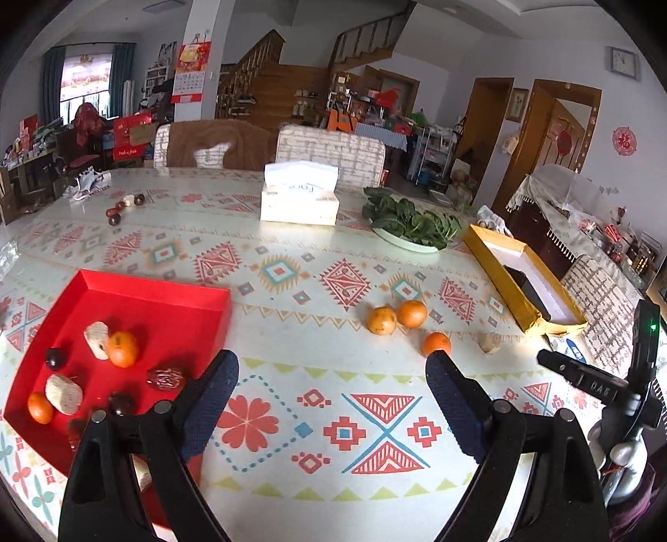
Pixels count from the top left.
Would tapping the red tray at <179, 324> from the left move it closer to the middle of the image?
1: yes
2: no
1
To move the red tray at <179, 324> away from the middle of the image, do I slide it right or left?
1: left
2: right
1
